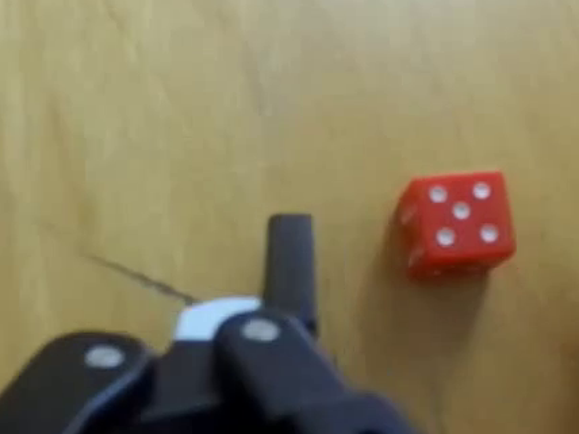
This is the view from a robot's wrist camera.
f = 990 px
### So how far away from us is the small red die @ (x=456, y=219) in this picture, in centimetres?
about 17.0 centimetres

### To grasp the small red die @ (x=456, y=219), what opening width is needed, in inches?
about 0.7 inches

